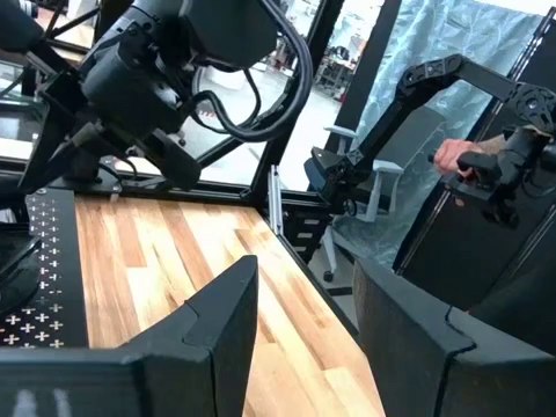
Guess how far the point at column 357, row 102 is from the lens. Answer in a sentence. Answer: The point at column 357, row 102 has a depth from the camera of 9.0 ft.
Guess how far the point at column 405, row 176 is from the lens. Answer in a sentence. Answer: The point at column 405, row 176 has a depth from the camera of 7.8 ft.
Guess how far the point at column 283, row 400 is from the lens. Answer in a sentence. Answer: The point at column 283, row 400 has a depth from the camera of 1.5 ft.
